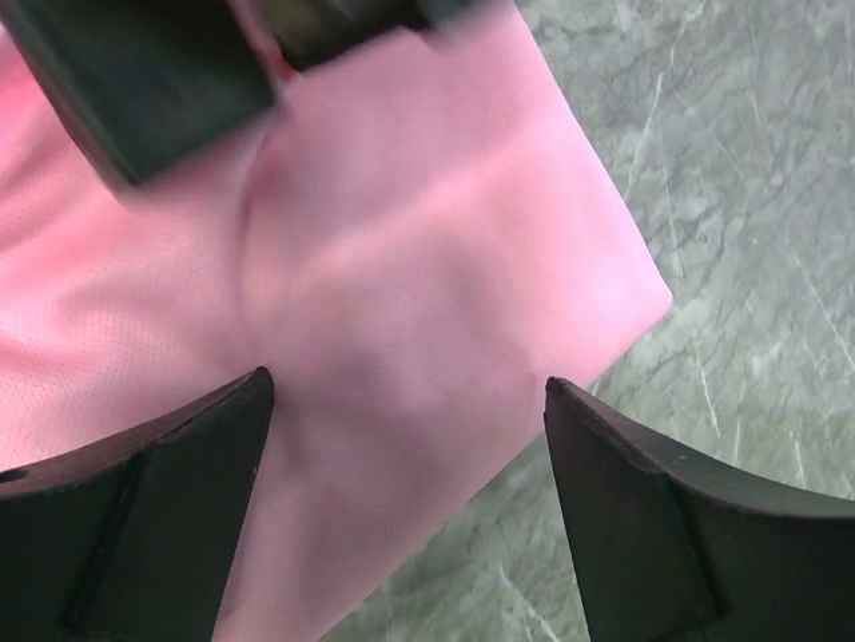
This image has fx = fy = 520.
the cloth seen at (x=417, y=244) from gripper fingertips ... 4.6 centimeters
